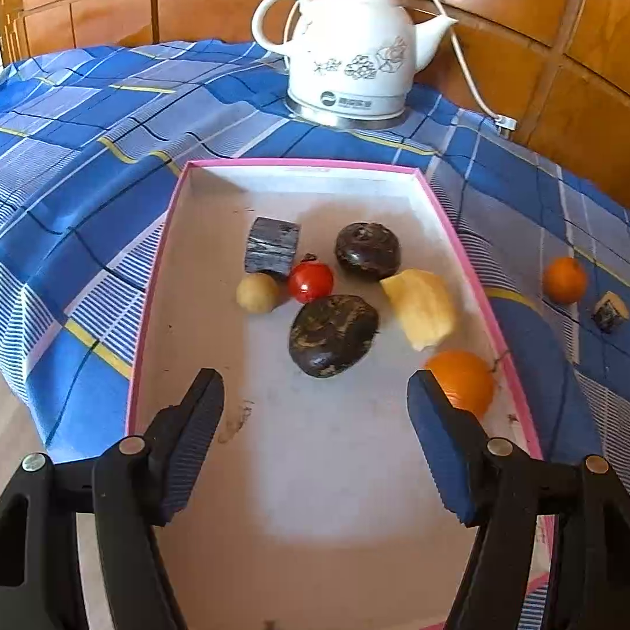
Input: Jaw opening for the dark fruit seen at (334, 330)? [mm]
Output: 44 millimeters
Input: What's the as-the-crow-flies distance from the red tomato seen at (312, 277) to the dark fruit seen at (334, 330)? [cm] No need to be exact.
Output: 5 centimeters
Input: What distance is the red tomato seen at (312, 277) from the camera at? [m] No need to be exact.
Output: 0.20 meters
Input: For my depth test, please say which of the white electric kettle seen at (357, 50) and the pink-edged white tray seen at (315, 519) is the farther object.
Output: the white electric kettle
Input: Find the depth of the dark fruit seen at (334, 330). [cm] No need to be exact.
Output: 16 centimeters
